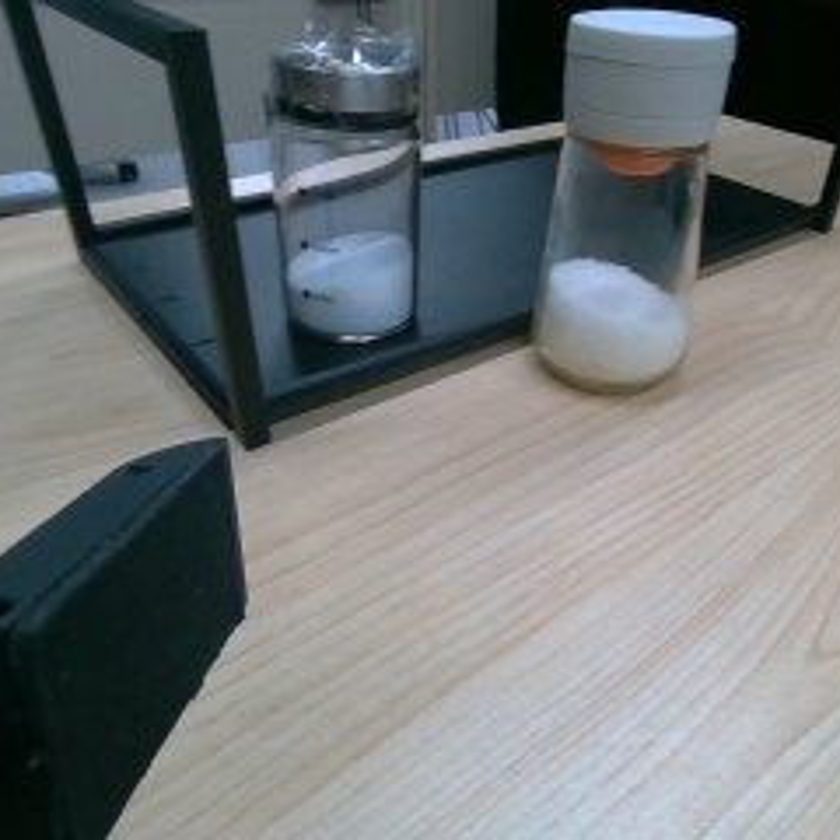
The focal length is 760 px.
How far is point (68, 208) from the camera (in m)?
0.37
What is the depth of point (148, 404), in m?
0.29
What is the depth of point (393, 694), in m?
0.19
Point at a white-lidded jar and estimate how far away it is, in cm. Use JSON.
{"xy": [649, 54], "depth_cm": 23.8}
